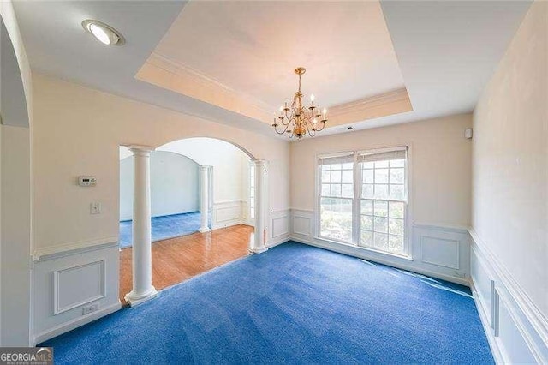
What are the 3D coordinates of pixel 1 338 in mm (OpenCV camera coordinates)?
(-2025, 1160, 1528)

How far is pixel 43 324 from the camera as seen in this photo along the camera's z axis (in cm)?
199

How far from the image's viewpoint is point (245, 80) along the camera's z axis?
8.55ft

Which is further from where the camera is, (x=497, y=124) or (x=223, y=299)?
(x=223, y=299)

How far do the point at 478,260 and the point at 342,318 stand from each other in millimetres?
1769

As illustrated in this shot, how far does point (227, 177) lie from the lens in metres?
7.04

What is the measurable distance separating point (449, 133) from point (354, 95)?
5.09 ft

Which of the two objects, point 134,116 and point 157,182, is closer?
point 134,116

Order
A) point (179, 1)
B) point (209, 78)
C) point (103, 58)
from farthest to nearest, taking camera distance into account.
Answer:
point (209, 78), point (103, 58), point (179, 1)

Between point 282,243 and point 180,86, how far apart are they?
3848mm

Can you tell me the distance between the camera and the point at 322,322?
7.36ft

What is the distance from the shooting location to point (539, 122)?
111cm

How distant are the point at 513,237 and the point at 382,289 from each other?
6.02 feet

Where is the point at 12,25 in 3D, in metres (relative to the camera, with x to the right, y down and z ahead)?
(-1.48, -0.89, 1.17)

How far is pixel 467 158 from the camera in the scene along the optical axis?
2.99m

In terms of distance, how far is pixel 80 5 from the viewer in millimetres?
1189

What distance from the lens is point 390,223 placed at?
3721 mm

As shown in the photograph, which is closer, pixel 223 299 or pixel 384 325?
pixel 384 325

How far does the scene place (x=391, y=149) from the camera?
11.9 ft

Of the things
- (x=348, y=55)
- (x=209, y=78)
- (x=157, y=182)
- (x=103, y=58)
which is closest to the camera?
(x=103, y=58)

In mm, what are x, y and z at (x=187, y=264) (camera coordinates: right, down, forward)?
(-1588, 1509, 3799)

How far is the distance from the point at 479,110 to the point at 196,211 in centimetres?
1027

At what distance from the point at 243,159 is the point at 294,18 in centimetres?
594
